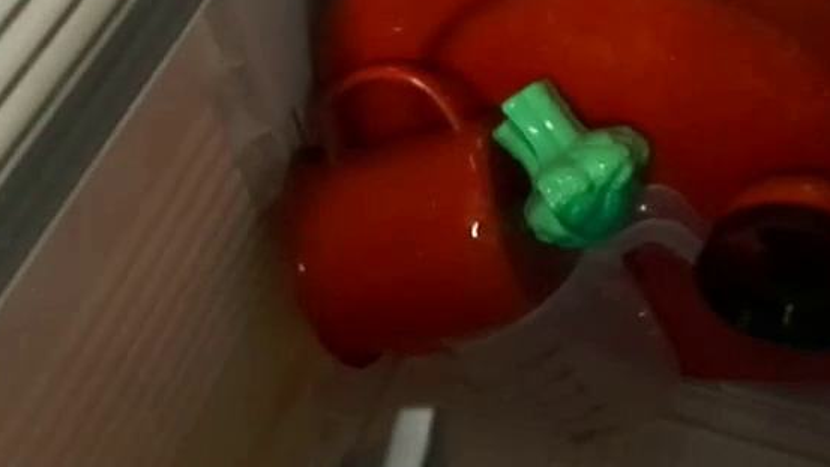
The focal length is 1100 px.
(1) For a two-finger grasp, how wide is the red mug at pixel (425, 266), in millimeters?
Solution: 90 mm
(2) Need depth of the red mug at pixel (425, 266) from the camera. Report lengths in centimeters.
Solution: 40.1 cm
